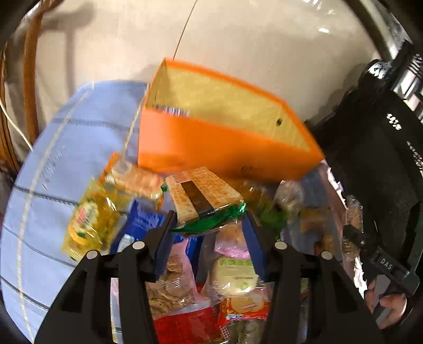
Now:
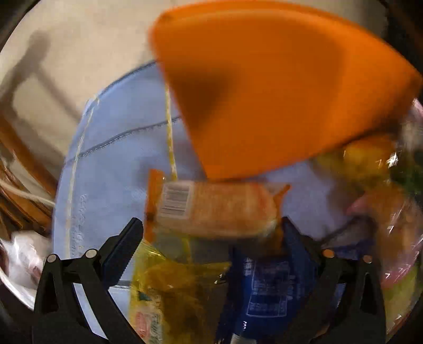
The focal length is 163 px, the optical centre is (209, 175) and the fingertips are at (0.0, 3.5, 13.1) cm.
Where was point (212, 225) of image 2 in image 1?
[133, 184]
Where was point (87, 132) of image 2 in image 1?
[78, 106]
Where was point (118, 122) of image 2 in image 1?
[101, 112]
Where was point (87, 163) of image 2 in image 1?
[72, 128]
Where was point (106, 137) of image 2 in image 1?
[90, 117]
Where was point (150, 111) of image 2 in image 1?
[123, 117]
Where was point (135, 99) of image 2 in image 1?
[117, 103]
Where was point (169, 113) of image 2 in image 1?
[133, 124]
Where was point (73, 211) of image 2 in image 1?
[51, 152]
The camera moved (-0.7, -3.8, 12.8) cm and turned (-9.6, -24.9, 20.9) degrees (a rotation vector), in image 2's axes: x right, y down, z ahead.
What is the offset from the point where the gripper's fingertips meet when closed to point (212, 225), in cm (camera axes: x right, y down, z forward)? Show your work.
In image 1: (133, 184)
Lens distortion: small
Without the rotation = (133, 184) rotated by (9.6, 24.9, -20.9) degrees = (210, 169)
Shift in y = 169 - 225 = -56 px
Pixels from centre = 169 - 175 = -6 px
Depth = (focal length * move down - pixels from centre * move ahead) / shift = (163 * (-3.8) - (-6) * 12.8) / (-56) = (-619.4 - (-76.8)) / (-56) = -542.6 / (-56) = 9.7 cm
Right of the camera = (x - centre x) * depth / focal length = (212 - 209) * 9.7 / 163 = 0.2 cm
Down from the camera = (y - centre y) * depth / focal length = (225 - 175) * 9.7 / 163 = 3.0 cm
From the fingertips = (right, down, depth) - fingertips = (0.2, 3.0, 9.7) - (0.0, 3.5, 13.1) = (0.2, -0.5, -3.4) cm
Between the fingers? maybe
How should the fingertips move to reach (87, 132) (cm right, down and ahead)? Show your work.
In image 1: (78, 106)
Lens distortion: too large to triangulate
Depth: about 20.4 cm
Right of the camera: about -19.8 cm
Down from the camera: about -7.0 cm
From the fingertips = (right, down, depth) - fingertips = (-19.8, -7.0, 20.4) - (0.0, 3.5, 13.1) = (-19.8, -10.5, 7.3) cm
Between the fingers? no
